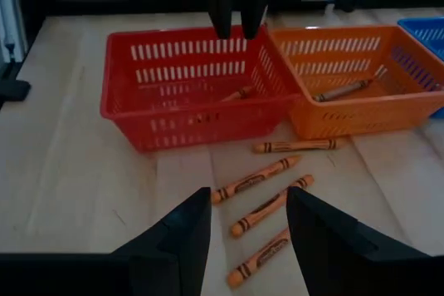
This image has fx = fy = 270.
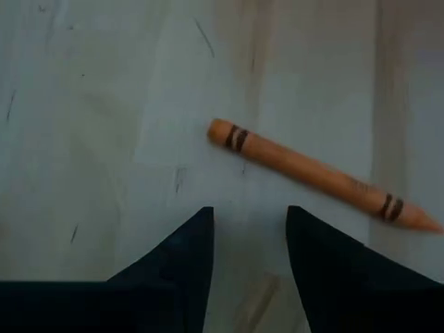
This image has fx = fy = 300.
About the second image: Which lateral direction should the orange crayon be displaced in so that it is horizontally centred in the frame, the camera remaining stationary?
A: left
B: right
A
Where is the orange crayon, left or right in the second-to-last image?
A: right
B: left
A
